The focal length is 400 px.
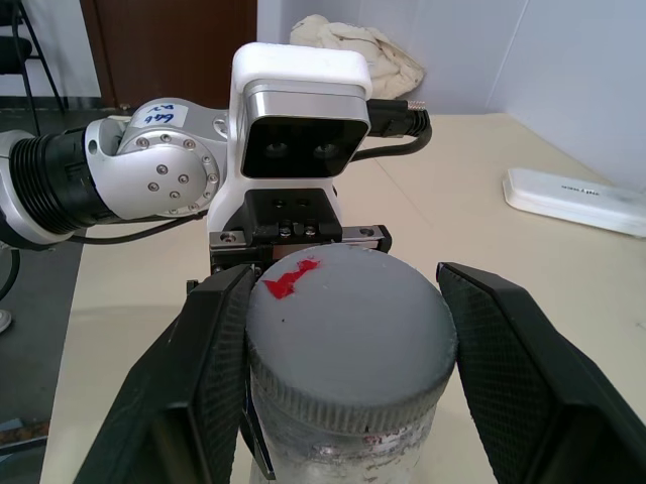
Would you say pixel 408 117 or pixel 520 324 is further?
pixel 408 117

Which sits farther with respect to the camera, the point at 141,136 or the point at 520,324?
the point at 141,136

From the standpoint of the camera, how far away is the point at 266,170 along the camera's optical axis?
161 mm

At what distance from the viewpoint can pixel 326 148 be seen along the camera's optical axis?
149 mm

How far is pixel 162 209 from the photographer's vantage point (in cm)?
23.4

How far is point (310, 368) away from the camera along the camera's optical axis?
0.08m

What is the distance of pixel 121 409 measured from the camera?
0.06 m

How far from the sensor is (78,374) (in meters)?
0.28

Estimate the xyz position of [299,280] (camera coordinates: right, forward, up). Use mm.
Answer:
(-3, 98, -9)

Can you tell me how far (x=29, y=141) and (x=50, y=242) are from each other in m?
0.06

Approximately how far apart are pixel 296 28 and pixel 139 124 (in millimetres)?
1223

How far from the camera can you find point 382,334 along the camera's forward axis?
8.6cm

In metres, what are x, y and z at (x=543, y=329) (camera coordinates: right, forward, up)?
(0.039, 0.067, -0.015)

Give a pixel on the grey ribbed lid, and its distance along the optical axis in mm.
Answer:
[348,334], 86 mm

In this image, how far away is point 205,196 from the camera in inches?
9.15

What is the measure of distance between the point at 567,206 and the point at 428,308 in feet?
1.83

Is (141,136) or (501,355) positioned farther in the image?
(141,136)

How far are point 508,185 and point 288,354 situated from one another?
0.59 meters
